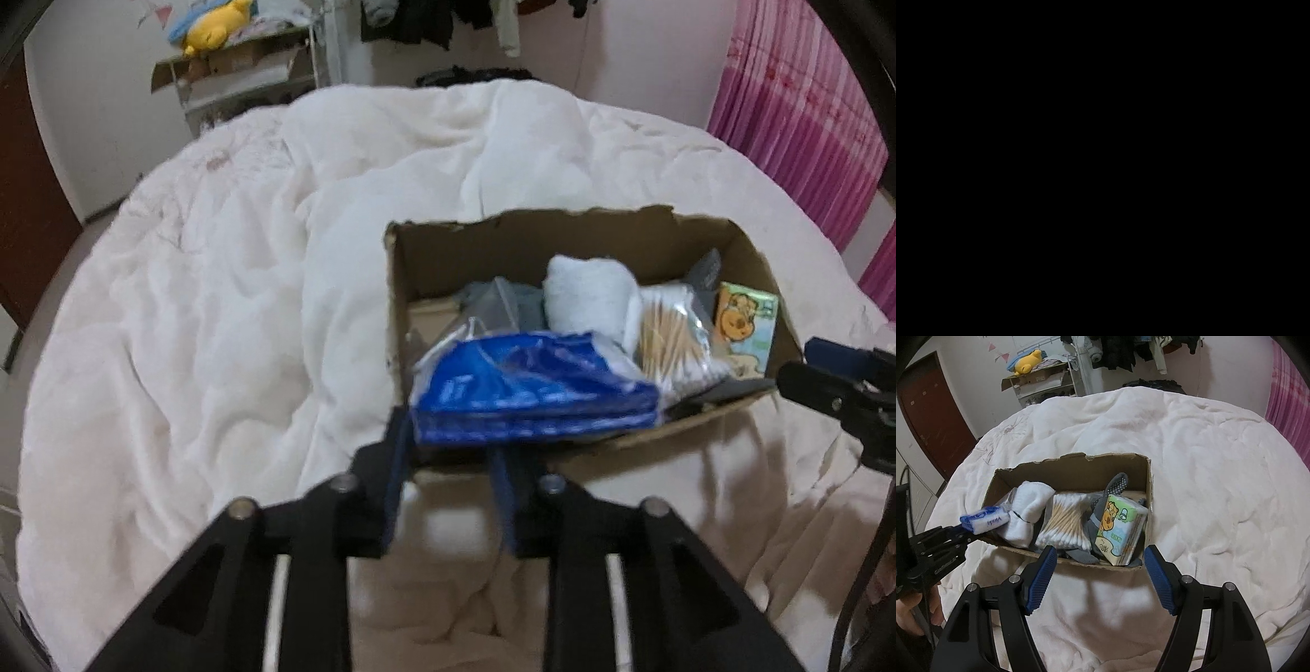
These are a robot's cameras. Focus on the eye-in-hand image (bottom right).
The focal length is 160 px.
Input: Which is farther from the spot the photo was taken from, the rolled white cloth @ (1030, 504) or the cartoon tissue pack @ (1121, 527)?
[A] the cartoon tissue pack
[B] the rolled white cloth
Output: [B]
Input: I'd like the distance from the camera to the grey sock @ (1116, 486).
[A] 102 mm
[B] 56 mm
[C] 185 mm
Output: [C]
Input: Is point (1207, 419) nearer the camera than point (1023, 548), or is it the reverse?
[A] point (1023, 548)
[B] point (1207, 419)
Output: [A]
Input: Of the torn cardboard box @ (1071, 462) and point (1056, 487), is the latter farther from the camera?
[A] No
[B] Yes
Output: [B]
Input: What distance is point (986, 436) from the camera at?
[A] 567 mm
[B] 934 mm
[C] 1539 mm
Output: [A]
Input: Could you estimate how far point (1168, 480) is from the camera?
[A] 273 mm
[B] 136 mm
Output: [A]
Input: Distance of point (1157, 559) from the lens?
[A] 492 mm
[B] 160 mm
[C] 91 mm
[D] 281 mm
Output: [C]
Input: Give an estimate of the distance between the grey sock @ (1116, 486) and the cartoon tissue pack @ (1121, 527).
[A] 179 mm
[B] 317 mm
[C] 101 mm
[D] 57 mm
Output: [D]
